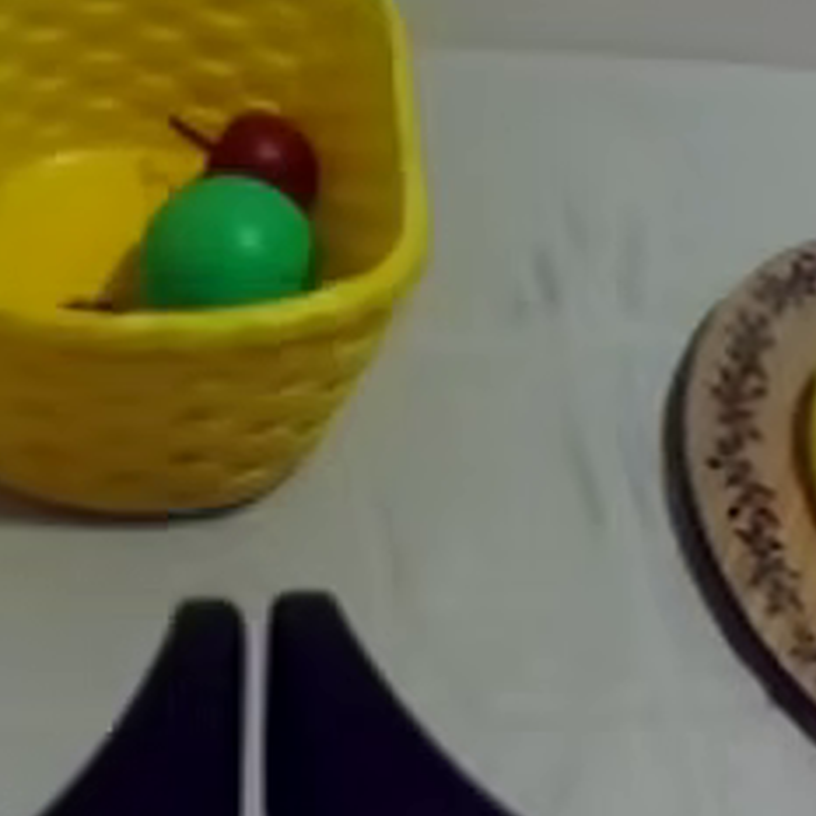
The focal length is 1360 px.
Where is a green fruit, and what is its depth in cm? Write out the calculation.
Location: (229, 243)
Endpoints: (145, 241), (313, 241)
Span in the image = 313 - 145 = 168 px
True span ≈ 6.2 cm
Distance = focal length · true span / span in the image = 1360 · 6.2 / 168 = 50.2 cm
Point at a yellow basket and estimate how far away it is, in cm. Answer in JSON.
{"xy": [89, 29], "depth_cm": 57.8}
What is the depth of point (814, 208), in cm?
62.1
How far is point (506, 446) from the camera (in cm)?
50.1
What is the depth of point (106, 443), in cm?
43.3
